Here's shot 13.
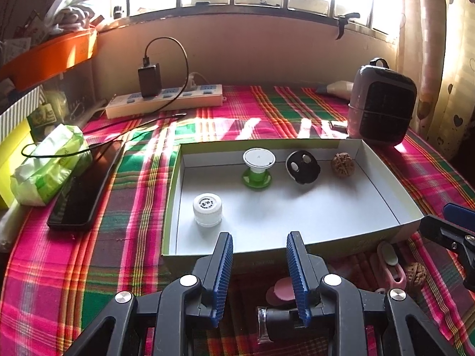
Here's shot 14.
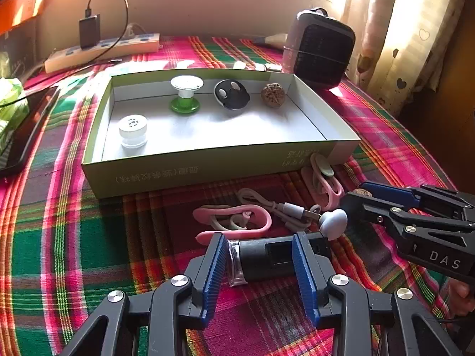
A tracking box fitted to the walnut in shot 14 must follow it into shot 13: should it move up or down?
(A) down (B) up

(A) down

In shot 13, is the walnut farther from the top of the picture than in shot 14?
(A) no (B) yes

(B) yes

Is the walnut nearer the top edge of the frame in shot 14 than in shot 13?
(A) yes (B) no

(A) yes

